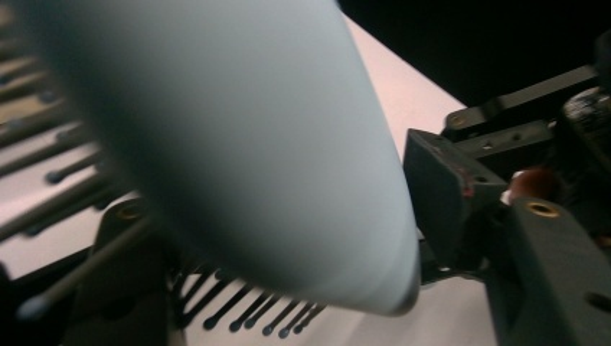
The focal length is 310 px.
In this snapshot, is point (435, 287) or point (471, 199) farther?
point (435, 287)

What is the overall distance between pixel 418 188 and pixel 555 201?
59 millimetres

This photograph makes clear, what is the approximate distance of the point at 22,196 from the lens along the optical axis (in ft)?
0.540

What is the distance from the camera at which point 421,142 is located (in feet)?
0.349

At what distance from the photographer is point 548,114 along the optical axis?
117mm

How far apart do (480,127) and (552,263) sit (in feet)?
0.264

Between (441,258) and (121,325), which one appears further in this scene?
(441,258)

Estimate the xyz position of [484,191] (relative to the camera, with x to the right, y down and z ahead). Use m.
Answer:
(0.045, 0.005, 0.077)

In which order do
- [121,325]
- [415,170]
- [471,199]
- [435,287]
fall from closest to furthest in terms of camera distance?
[121,325] → [471,199] → [415,170] → [435,287]

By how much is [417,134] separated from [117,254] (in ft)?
0.329

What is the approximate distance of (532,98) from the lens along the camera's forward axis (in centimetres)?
11.7

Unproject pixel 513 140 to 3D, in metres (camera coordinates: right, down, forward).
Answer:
(0.080, -0.012, 0.119)

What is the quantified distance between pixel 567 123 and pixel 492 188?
0.207 feet

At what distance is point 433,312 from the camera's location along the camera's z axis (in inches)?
8.55

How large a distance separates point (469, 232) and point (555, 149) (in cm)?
6.1

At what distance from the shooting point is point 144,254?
63 mm

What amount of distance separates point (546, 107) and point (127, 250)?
5.66 inches

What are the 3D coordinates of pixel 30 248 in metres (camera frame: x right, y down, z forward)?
(-0.134, 0.037, 0.152)

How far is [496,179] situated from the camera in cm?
7.8

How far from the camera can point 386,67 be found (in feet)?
1.441

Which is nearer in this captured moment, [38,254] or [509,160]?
[509,160]

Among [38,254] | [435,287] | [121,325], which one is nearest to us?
[121,325]

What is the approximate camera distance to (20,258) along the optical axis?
0.148 meters
